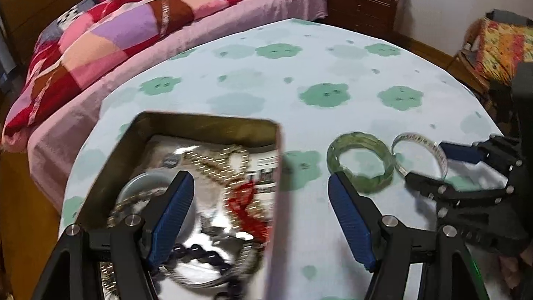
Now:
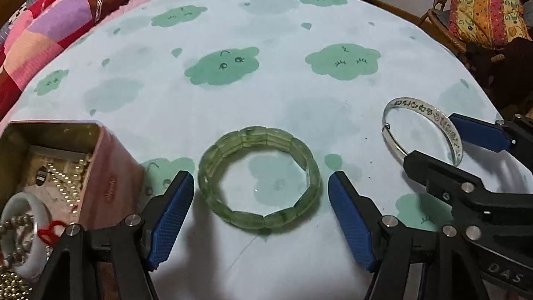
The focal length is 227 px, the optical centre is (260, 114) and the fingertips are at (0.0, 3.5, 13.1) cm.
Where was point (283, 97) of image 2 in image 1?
[368, 117]
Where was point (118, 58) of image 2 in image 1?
[234, 77]
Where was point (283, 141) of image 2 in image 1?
[372, 142]
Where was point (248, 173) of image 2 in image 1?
[353, 159]
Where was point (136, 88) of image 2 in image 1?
[260, 102]
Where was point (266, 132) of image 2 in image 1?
[363, 136]
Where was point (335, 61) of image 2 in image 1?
[396, 97]
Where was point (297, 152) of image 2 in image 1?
[380, 148]
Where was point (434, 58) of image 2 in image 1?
[459, 97]
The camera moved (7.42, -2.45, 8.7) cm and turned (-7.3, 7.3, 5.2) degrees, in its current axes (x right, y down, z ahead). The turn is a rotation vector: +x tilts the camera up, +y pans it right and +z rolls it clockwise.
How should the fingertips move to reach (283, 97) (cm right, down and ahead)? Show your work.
Same point in image 1: (368, 117)
Lens distortion: too large to triangulate
Estimated depth ≈ 16.6 cm
Right of the camera = (x − centre x) × depth / focal length = (283 − 260) × 16.6 / 227 = 1.7 cm
Down from the camera = (y − centre y) × depth / focal length = (97 − 114) × 16.6 / 227 = -1.2 cm
From the fingertips = (right, down, depth) − fingertips = (1.7, -1.2, 16.6) − (0.0, 3.5, 13.1) = (1.7, -4.7, 3.5) cm
Is that point where the fingertips would close? no
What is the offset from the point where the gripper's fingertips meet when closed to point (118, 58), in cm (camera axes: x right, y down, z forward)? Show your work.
Same point in image 1: (234, 77)
Lens distortion: too large to triangulate
Estimated depth ≈ 20.6 cm
Right of the camera ≈ -15.4 cm
Down from the camera ≈ -6.1 cm
From the fingertips = (right, down, depth) − fingertips = (-15.4, -6.1, 20.6) − (0.0, 3.5, 13.1) = (-15.4, -9.6, 7.5) cm
Is that point where the fingertips would close? no
